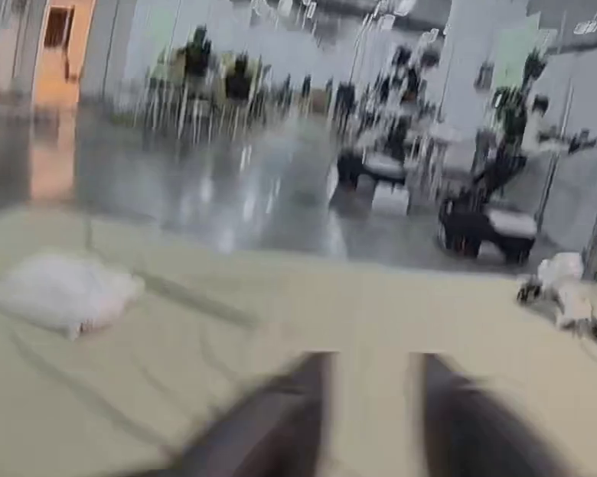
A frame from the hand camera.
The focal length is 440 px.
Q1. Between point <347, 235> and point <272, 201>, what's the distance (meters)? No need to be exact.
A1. A straight line from point <347, 235> to point <272, 201> would be 0.80 m long.

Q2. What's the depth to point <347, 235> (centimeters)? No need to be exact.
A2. From the viewpoint of this photo, point <347, 235> is 300 cm away.

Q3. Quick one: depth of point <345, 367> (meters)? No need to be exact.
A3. Measured from the camera, point <345, 367> is 0.77 m away.

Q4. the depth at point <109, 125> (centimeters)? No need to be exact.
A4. In this image, the depth of point <109, 125> is roughly 557 cm.

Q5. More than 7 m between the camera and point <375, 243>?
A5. No.

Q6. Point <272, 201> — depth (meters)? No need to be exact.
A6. The range from the camera to point <272, 201> is 3.51 m.

